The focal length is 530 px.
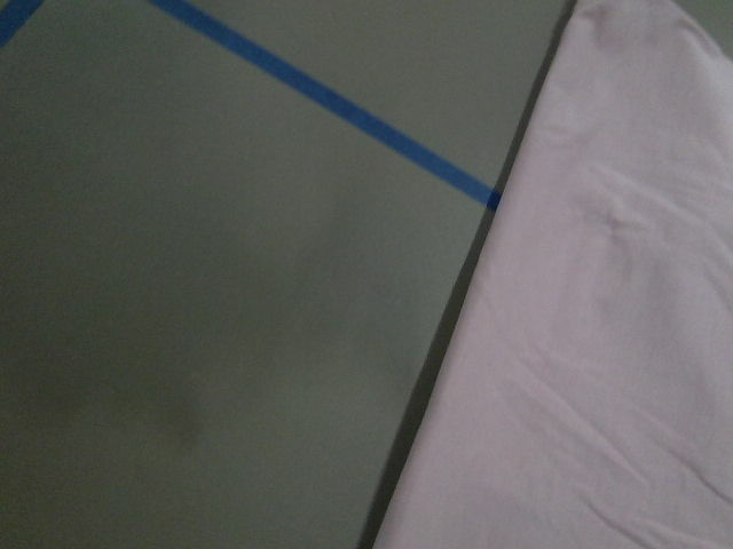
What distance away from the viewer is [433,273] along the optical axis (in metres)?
0.236

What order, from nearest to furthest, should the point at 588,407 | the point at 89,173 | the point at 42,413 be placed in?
the point at 42,413 → the point at 89,173 → the point at 588,407

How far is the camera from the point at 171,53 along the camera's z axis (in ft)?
0.753

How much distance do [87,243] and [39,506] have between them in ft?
0.316

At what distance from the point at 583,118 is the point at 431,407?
0.165m

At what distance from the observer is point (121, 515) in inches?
7.53

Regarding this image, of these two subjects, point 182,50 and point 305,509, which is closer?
point 305,509

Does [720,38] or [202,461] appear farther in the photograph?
[720,38]

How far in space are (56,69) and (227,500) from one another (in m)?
0.185

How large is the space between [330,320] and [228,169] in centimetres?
7.7

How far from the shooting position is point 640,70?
0.285 m

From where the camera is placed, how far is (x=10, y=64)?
0.692ft

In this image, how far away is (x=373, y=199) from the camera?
23.7cm

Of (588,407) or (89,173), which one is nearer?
(89,173)

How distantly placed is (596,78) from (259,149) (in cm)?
17.9

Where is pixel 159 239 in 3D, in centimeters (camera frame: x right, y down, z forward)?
(-8.3, -1.5, 21.3)

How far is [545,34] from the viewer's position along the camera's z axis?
278mm

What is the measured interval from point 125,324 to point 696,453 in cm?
25.7

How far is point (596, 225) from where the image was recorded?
0.257m

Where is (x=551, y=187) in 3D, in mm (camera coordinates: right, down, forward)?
(88, -43, 255)

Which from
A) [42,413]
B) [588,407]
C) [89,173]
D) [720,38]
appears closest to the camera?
[42,413]

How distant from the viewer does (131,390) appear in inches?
7.86

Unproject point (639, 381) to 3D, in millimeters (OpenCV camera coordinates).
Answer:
(126, 48, 246)
